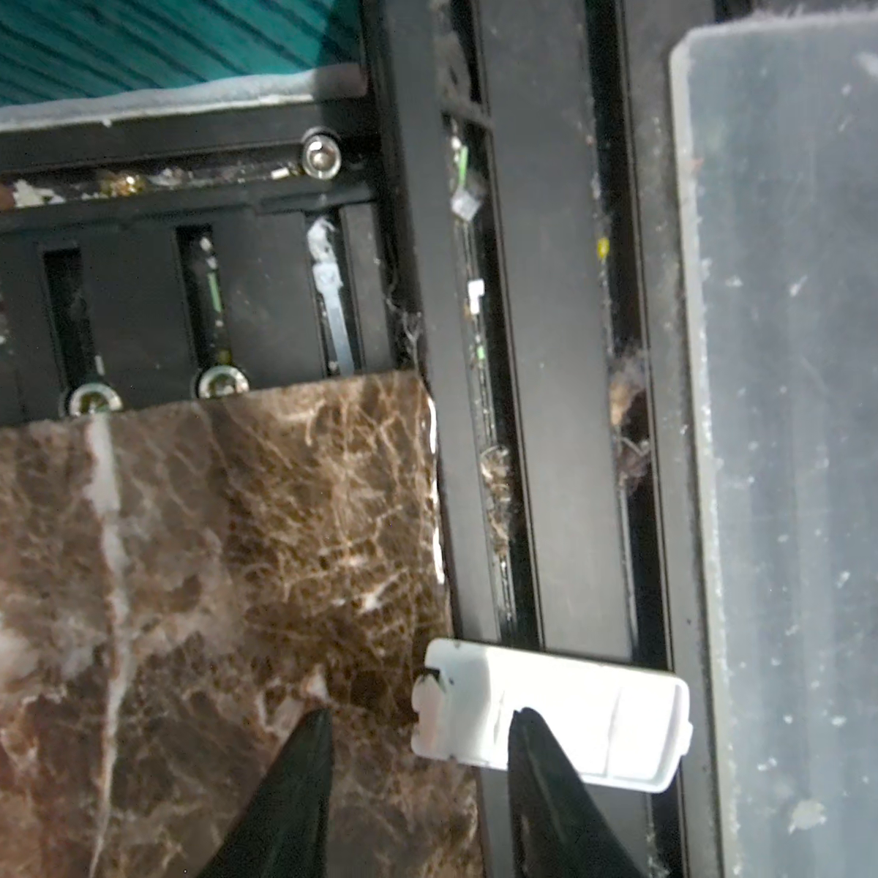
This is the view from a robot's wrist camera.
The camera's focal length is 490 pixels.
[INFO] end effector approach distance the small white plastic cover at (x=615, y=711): 0.5 inches
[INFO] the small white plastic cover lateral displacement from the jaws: 1.8 inches to the right
